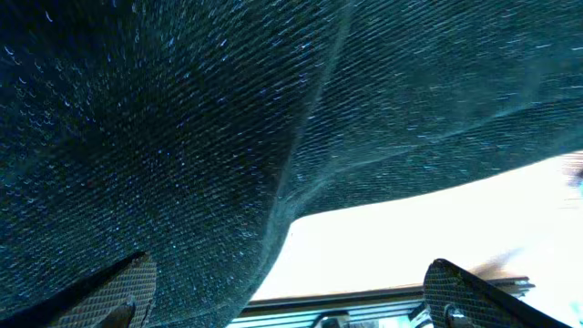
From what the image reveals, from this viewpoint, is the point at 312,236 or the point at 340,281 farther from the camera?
the point at 340,281

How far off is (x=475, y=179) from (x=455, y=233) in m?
0.112

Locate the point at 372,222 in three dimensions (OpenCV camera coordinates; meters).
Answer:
(0.082, 0.060, 0.308)

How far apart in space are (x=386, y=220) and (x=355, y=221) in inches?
1.46

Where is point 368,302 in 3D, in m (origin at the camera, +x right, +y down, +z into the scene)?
(0.108, 0.199, 0.426)

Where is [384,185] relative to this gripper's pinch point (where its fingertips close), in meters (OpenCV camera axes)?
(0.082, -0.015, 0.167)

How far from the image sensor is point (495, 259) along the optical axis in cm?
44.4

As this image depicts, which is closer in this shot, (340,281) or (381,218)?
(381,218)

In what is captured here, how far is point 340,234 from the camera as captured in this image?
310mm

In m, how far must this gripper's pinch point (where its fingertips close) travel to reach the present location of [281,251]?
0.209

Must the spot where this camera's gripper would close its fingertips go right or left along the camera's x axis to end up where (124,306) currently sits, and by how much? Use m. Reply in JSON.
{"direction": "left", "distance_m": 0.046}

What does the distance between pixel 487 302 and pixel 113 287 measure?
0.090m

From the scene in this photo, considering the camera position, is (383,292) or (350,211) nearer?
(350,211)

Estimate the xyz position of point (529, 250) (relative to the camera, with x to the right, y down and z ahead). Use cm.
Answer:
(36.2, 13.1, 44.8)

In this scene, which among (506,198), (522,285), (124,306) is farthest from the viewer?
(522,285)

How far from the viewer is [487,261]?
1.454 ft

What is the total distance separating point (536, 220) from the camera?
0.389m

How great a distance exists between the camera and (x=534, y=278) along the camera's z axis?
534 mm

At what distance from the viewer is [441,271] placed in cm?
8.7

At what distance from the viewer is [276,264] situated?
320mm

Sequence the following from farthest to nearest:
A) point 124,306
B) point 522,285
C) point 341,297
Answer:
point 522,285 → point 341,297 → point 124,306

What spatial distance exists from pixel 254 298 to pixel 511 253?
1.274 ft

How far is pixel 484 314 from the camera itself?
0.224ft

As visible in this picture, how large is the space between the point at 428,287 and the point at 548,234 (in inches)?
18.46

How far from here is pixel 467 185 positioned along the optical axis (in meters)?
0.301

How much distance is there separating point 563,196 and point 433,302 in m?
0.396
